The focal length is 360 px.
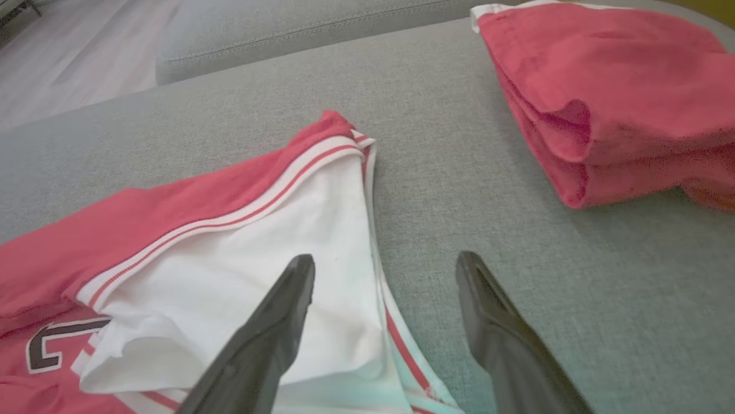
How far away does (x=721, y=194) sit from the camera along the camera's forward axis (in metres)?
0.15

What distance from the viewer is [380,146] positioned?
0.23 m

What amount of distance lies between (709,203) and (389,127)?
175 mm

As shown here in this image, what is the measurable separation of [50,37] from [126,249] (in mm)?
2508

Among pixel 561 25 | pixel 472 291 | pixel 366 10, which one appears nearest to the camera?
pixel 472 291

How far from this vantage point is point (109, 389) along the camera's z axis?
131 millimetres

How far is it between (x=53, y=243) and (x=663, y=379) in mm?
303

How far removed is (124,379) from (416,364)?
0.371 feet

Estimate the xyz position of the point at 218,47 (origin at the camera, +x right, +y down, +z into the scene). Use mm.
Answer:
(-203, -218, 507)

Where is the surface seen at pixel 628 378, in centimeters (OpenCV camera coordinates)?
(10.0, 6.5, 12.6)

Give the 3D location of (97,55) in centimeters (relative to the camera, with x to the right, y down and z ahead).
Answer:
(-116.0, -65.2, 158.2)

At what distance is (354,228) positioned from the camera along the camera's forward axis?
17.1 cm

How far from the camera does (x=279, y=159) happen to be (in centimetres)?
20.6

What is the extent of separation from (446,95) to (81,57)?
1983mm

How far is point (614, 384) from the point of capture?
125 millimetres

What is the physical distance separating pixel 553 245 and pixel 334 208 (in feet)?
0.35

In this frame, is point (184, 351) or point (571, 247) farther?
point (571, 247)

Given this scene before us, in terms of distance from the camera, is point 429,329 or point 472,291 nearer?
point 472,291

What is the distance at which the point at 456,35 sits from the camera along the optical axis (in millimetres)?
321

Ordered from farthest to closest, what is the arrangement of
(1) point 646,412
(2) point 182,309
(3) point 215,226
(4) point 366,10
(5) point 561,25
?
(4) point 366,10 → (5) point 561,25 → (3) point 215,226 → (2) point 182,309 → (1) point 646,412

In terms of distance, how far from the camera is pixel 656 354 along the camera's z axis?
0.421 ft

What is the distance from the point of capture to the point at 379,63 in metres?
0.30
